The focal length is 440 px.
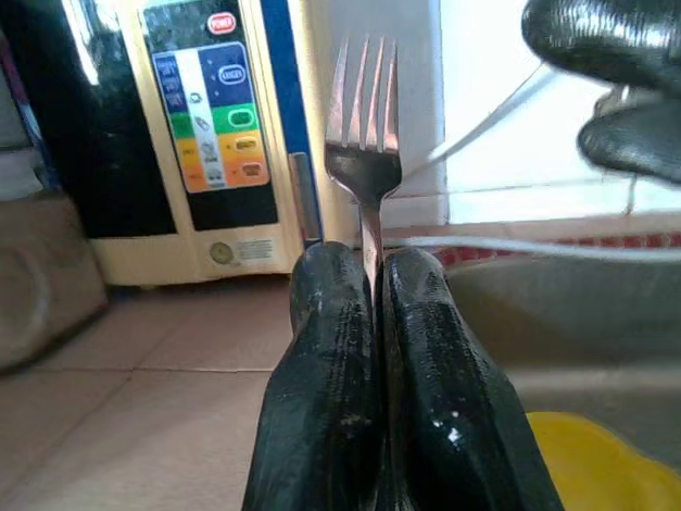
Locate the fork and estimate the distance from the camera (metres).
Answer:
(364, 169), 0.131 metres

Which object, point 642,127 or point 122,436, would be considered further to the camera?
point 122,436

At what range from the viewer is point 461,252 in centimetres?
42.4

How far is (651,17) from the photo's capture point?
0.079 m

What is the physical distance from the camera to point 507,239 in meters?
0.416

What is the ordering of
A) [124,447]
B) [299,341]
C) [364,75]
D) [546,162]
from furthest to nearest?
[546,162] → [124,447] → [364,75] → [299,341]

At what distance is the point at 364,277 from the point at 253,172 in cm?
26.0

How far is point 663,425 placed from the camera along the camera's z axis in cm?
38.1

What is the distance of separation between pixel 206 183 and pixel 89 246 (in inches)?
4.82

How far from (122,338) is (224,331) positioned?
0.080m

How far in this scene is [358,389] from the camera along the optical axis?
0.195 feet

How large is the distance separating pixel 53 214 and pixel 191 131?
11.8 cm

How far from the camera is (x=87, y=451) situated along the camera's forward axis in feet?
0.758

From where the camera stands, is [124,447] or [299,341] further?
[124,447]

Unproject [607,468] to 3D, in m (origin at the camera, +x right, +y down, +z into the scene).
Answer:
(0.183, 0.145, 0.298)

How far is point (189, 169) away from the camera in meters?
0.334

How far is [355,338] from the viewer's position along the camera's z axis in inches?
2.62

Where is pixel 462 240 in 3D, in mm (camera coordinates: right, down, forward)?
(117, -14, 423)
